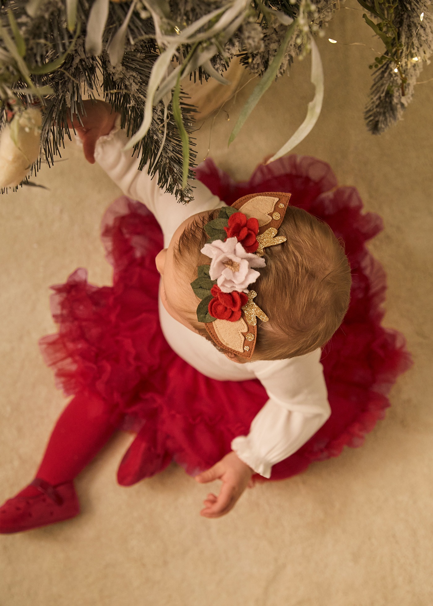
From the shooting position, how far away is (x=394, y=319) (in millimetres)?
1075

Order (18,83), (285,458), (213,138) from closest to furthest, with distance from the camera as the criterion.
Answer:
(18,83) < (285,458) < (213,138)

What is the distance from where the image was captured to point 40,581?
0.96 meters

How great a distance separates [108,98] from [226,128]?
649 mm

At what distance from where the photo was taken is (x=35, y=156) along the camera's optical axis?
18.9 inches

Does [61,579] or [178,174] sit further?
[61,579]

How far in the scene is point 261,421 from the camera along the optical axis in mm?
815

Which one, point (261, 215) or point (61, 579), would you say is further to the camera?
point (61, 579)

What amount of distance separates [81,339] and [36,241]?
1.10 feet

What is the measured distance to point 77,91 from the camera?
1.55 feet

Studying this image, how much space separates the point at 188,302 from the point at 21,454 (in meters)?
0.68

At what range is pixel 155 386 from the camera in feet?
2.94

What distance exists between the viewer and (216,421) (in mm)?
877

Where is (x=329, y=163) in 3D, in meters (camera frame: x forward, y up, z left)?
(1.11, 0.36, -0.29)

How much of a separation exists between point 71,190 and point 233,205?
2.13ft

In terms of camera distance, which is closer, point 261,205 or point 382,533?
point 261,205

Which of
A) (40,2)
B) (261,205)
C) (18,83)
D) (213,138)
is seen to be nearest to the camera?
(40,2)

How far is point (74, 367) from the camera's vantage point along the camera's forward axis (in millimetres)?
897

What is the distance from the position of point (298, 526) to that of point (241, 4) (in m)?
1.02

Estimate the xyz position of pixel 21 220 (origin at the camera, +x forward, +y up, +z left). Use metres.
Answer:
(1.07, 0.20, 0.48)

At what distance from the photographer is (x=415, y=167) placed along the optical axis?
1117mm

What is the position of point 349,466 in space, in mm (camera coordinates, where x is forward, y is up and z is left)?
(1024, -384, -311)

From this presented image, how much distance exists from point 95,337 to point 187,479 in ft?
1.32
